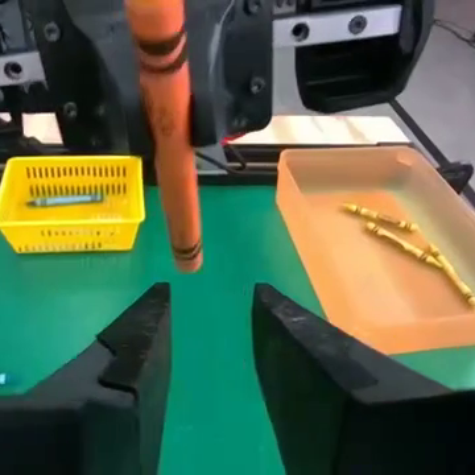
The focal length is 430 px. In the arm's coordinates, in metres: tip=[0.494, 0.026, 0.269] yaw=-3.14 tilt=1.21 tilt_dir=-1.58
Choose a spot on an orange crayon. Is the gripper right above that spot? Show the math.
Orange crayon: pixel (180, 203)
Spot straight below the gripper: below the image
Offset right in the image ≈ -0.012 m
Offset up in the image ≈ 0.008 m
Image right, in the arm's axes = (cos(yaw), sin(yaw)) = (cos(-3.14), sin(-3.14)) = (-1.000, -0.002)
Image up, in the arm's axes = (-sin(yaw), cos(yaw)) = (0.002, -1.000)
Move = offset right * image right + offset up * image up = -0.012 * (-1.000, -0.002) + 0.008 * (0.002, -1.000) = (0.012, -0.008) m
Target = tip + move = (0.494, 0.026) + (0.012, -0.008) = (0.506, 0.018) m
Length of the move = sqrt(0.012^2 + (-0.008)^2) = 0.014 m
Lined up (within 0.02 m)? 0.014 < 0.02, so yes
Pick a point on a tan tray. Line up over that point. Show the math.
Tan tray: pixel (391, 298)
Spot straight below the gripper: below the image
Offset right in the image ≈ 0.219 m
Offset up in the image ≈ 0.226 m
Image right, in the arm's axes = (cos(yaw), sin(yaw)) = (cos(-3.14), sin(-3.14)) = (-1.000, -0.002)
Image up, in the arm's axes = (-sin(yaw), cos(yaw)) = (0.002, -1.000)
Move = offset right * image right + offset up * image up = 0.219 * (-1.000, -0.002) + 0.226 * (0.002, -1.000) = (-0.219, -0.226) m
Target = tip + move = (0.494, 0.026) + (-0.219, -0.226) = (0.275, -0.200) m
Length of the move = sqrt((-0.219)^2 + (-0.226)^2) = 0.315 m
Already lined up (within 0.02 m)? 0.315 >= 0.02, so no
